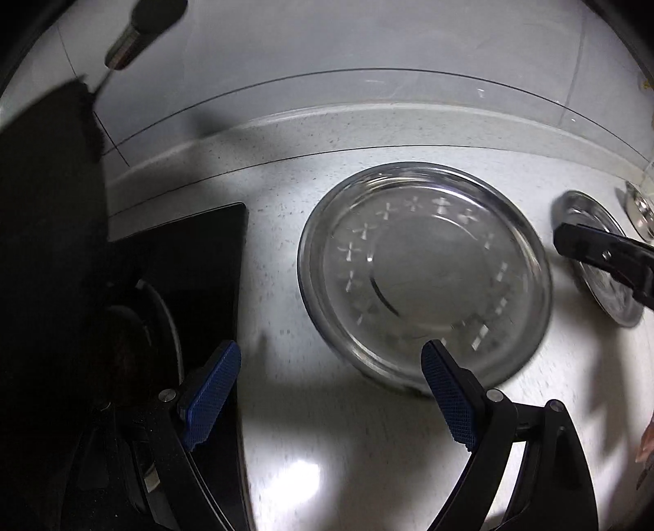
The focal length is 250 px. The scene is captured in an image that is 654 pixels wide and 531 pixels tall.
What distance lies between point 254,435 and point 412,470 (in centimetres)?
9.7

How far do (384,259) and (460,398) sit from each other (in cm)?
11.9

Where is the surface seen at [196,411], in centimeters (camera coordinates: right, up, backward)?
(-4.5, -4.6, -6.7)

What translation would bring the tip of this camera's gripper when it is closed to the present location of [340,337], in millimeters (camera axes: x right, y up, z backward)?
(7, -1, -15)

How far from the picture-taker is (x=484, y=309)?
0.149 meters

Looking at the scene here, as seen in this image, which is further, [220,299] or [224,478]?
[220,299]

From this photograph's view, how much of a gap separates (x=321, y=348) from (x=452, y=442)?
0.337 ft

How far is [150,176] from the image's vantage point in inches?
9.20

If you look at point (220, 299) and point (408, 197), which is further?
point (408, 197)

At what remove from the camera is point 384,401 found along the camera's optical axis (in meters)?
0.132

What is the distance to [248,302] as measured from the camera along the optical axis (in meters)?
0.171

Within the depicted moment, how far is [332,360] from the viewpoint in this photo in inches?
5.78

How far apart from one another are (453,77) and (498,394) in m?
0.283

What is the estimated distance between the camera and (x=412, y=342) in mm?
146

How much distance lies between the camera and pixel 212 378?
0.084 m

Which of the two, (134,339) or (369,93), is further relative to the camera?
(369,93)

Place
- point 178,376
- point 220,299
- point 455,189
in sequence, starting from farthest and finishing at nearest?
point 455,189 → point 220,299 → point 178,376

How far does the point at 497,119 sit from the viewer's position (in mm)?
205

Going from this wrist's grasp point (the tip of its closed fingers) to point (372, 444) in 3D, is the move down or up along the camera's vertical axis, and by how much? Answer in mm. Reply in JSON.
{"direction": "down", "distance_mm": 62}

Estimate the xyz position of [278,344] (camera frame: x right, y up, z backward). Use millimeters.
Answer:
(-32, -44, -155)

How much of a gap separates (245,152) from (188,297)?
164mm

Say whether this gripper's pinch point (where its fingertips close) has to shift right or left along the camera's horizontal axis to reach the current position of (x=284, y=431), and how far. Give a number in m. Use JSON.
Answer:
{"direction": "left", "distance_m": 0.026}

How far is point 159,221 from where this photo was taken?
231mm

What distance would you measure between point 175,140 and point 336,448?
0.321m

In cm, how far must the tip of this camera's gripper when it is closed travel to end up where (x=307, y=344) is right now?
2.7

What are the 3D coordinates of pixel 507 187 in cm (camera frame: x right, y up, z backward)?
(19.0, 9.5, -20.4)

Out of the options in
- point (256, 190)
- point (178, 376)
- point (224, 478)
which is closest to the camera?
point (224, 478)
